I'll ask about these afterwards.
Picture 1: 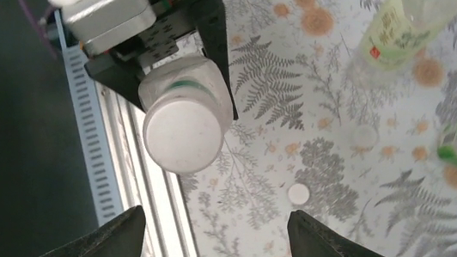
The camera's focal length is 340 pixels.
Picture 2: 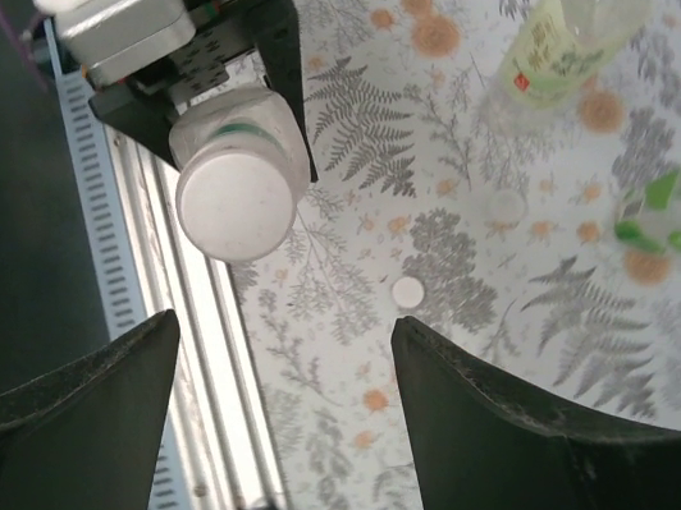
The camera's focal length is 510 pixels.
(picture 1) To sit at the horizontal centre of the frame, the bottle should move left.
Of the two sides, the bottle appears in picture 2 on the right.
